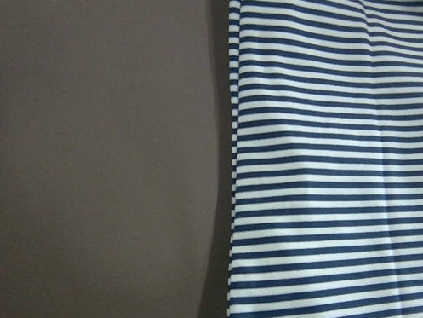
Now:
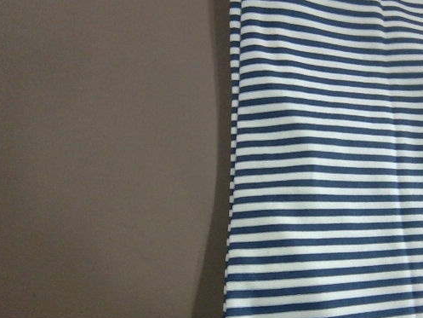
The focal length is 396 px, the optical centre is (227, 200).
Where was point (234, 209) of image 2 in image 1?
[236, 222]
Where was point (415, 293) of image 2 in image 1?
[402, 296]
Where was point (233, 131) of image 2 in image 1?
[232, 148]
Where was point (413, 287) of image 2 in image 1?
[399, 291]
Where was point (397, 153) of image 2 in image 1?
[384, 167]
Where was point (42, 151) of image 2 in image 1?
[55, 169]
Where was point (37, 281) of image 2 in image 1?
[53, 290]
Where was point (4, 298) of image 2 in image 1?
[23, 307]
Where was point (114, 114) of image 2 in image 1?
[122, 133]
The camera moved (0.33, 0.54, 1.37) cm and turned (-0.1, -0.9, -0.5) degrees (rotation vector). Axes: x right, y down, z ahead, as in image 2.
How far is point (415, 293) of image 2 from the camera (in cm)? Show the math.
Same point in image 1: (402, 296)
Lens distortion: small
Corrected for the turn = (402, 296) rotated by (0.1, 0.9, 0.5) degrees = (409, 298)
Disparity in x = 409 - 415 = -6 px, too small to triangulate
Depth by eye ≈ 18.4 cm
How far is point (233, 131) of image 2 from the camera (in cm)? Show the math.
Same point in image 1: (232, 148)
Lens distortion: small
Corrected for the turn = (232, 148) rotated by (0.1, 0.9, 0.5) degrees = (239, 147)
Disparity in y = 147 - 131 = 16 px
Pixels from centre = 147 - 200 = -53 px
Depth = (focal length · move down - pixels from centre · move ahead) / disparity = (396 · 0.54 - (-53) · 1.37) / 16 = (213.84 - (-72.61)) / 16 = 286.45 / 16 = 17.9 cm
